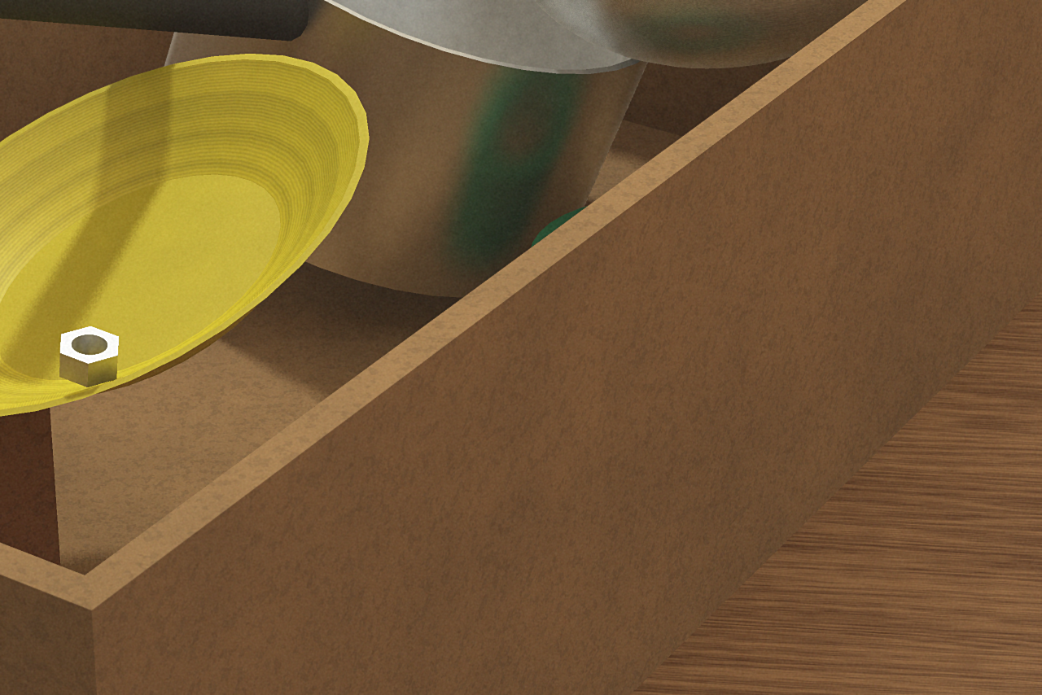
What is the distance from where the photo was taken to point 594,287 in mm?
843

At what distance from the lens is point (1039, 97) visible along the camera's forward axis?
1108 millimetres

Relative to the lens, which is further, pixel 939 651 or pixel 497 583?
pixel 939 651

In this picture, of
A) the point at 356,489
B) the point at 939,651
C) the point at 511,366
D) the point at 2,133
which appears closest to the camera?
the point at 356,489

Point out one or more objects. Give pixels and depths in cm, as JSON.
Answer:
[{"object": "nut", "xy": [89, 356], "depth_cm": 86.9}]

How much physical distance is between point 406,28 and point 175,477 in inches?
10.59

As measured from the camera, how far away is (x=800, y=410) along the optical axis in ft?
3.265

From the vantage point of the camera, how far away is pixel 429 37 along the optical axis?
1.235 metres

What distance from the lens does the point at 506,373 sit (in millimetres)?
812

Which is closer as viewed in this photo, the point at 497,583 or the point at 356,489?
the point at 356,489

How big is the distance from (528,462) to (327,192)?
0.125 meters

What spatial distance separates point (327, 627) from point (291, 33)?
34.9 centimetres

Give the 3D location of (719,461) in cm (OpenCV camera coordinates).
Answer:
(6.1, 3.5, 94.9)

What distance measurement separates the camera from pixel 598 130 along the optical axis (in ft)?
3.667

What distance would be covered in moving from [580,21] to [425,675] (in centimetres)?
32.7

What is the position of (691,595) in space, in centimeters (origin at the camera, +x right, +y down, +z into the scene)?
(5.3, 7.7, 96.0)

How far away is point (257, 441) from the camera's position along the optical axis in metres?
1.059

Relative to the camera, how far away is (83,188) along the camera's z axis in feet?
3.239
